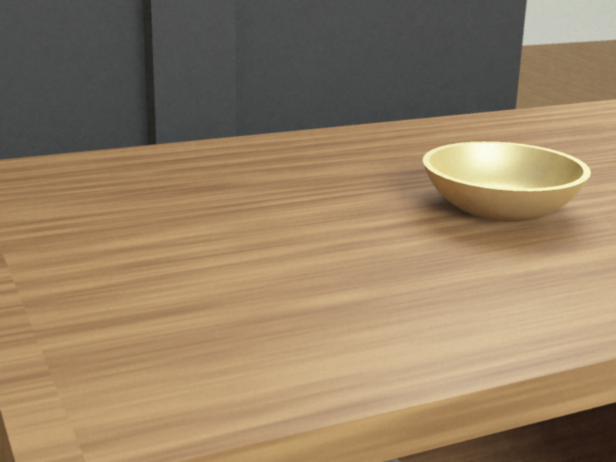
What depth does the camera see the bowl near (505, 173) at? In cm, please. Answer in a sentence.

That's 48.7 centimeters.

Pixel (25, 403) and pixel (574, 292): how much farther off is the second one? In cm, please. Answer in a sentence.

The gap is 8.5 centimeters.

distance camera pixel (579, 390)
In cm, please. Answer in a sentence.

That's 32.3 centimeters.

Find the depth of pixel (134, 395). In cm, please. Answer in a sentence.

The depth is 29.6 centimeters.

